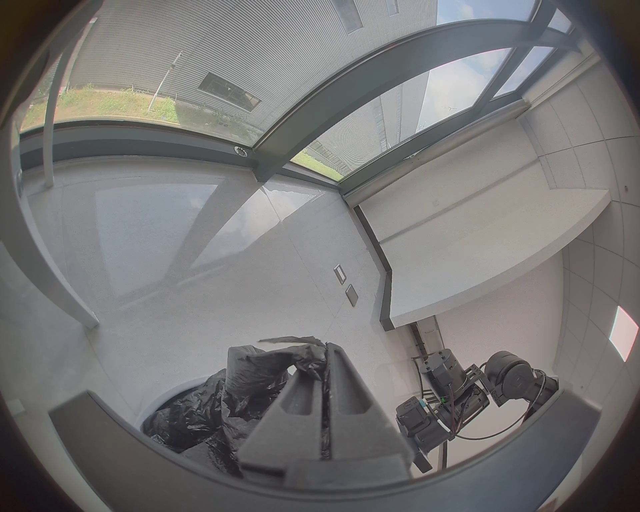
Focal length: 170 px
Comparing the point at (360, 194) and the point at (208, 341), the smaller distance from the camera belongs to the point at (208, 341).
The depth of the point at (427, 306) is 4.0ft.
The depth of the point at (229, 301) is 1.5ft.
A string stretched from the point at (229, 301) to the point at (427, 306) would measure 4.5ft.
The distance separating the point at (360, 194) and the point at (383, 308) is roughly 4.4ft.
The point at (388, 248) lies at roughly 7.7ft from the camera.
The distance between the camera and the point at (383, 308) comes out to 5.0ft.
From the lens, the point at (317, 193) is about 4.7ft away.
